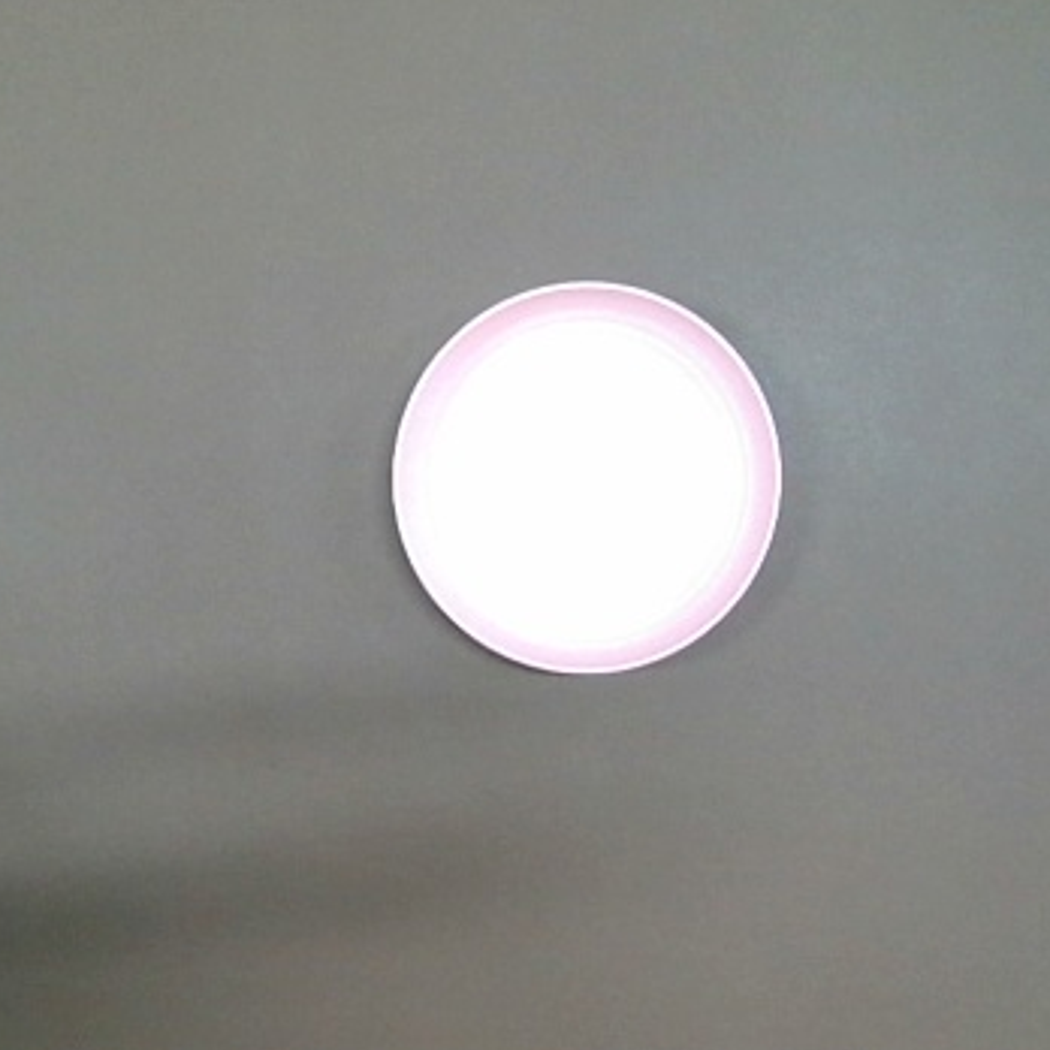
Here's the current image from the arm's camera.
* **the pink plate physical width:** 195 mm
